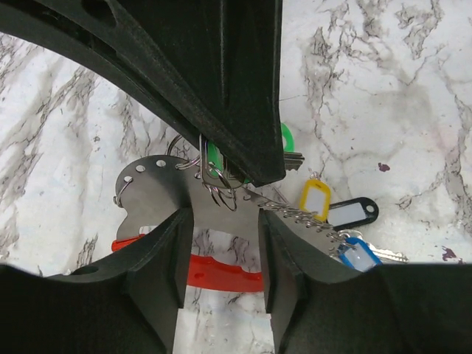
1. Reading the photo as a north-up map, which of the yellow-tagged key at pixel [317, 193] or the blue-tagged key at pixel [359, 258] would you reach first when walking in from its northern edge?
the yellow-tagged key
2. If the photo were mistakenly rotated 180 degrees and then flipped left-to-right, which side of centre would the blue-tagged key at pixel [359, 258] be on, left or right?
right
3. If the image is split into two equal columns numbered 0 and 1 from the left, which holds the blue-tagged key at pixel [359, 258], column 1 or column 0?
column 1
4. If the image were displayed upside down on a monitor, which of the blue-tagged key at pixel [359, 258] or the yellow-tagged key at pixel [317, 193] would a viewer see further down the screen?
the yellow-tagged key
